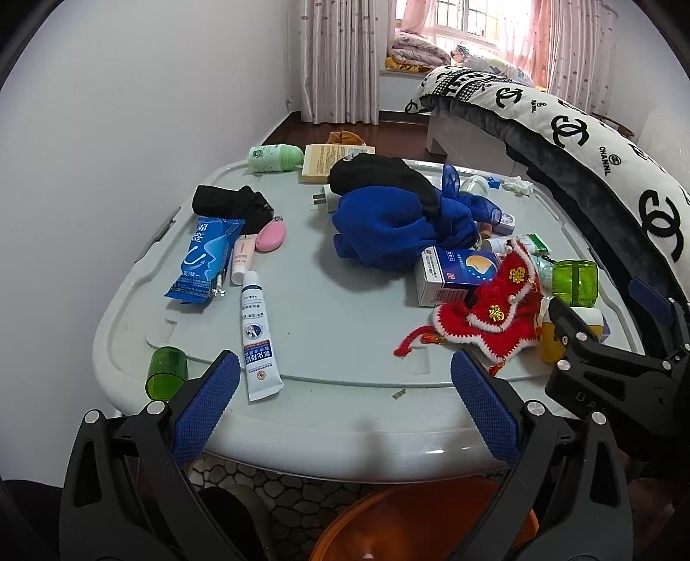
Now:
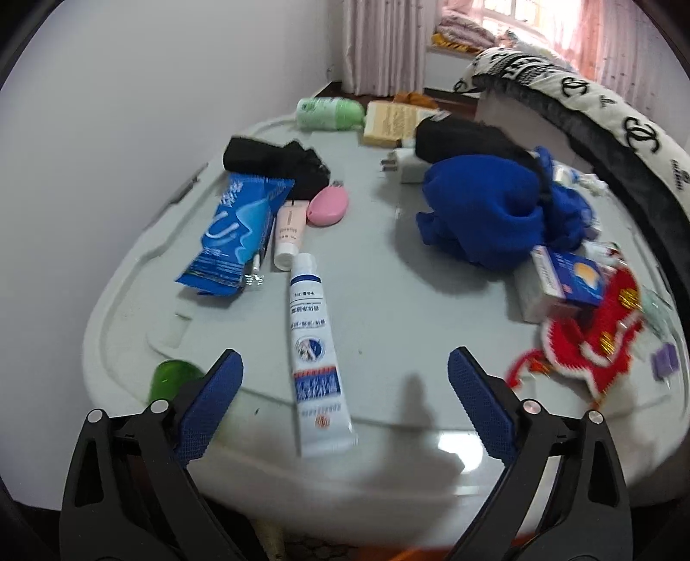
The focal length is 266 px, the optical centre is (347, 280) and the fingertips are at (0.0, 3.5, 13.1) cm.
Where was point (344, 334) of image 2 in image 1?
[278, 322]
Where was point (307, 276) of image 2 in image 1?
[252, 285]
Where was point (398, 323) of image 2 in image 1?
[317, 314]
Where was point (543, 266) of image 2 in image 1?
[430, 261]
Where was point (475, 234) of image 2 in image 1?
[363, 246]
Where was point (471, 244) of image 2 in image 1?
[364, 253]
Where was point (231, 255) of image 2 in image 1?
[202, 275]
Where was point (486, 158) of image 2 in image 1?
[374, 188]
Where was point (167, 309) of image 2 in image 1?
[159, 317]
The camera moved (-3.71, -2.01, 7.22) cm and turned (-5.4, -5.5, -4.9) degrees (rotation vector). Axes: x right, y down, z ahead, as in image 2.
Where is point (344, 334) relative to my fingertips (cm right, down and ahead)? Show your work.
In image 1: (278, 322)
Lens distortion: small
Corrected for the turn = (278, 322) rotated by (5.4, 5.5, 4.9) degrees = (303, 291)
Parallax in y = 291 − 334 = -43 px
Pixels from centre = 291 − 280 = 11 px
Depth = (focal length × move down − pixels from centre × move ahead) / parallax = (266 × (-2.01) − 11 × 7.22) / (-43) = (-534.66 − 79.42) / (-43) = -614.08 / (-43) = 14.3 cm
Right of the camera = (x − centre x) × depth / focal length = (344 − 347) × 14.3 / 266 = -0.2 cm
Down from the camera = (y − centre y) × depth / focal length = (334 − 280) × 14.3 / 266 = 2.9 cm
Offset = (right, down, depth) − fingertips = (-0.2, 2.9, 14.3) − (0.0, 3.5, 13.1) = (-0.2, -0.6, 1.2) cm
Would closing now pinch that exact spot? maybe
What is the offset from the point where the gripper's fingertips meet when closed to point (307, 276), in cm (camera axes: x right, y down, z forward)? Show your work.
In image 1: (252, 285)
Lens distortion: too large to triangulate
Estimated depth ≈ 15.8 cm
Right of the camera = (x − centre x) × depth / focal length = (307 − 347) × 15.8 / 266 = -2.4 cm
Down from the camera = (y − centre y) × depth / focal length = (276 − 280) × 15.8 / 266 = -0.2 cm
Offset = (right, down, depth) − fingertips = (-2.4, -0.2, 15.8) − (0.0, 3.5, 13.1) = (-2.4, -3.7, 2.7) cm
Would closing now pinch that exact spot? no
